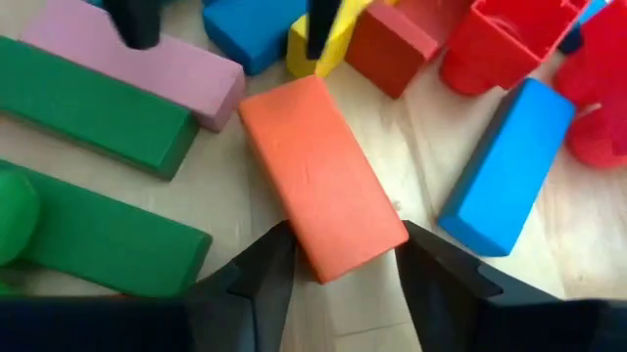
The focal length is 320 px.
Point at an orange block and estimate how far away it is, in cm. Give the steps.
Pixel: (347, 225)
Opposite edges: (276, 88), (365, 261)
Size in pixels = √((365 − 276)² + (261 − 88)²) = 195 px
Real size ≈ 5.9 cm
Distance = focal length × real size / size in pixels = 320 × 5.9 / 195 = 9.7 cm
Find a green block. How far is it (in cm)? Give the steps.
Pixel: (60, 96)
Opposite edges: (75, 140), (102, 75)
Size in pixels = √((102 − 75)² + (140 − 75)²) = 70 px
Real size ≈ 2.4 cm
Distance = focal length × real size / size in pixels = 320 × 2.4 / 70 = 11.0 cm
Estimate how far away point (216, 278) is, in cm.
6.6
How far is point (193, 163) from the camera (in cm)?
12.1
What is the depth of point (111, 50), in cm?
11.3
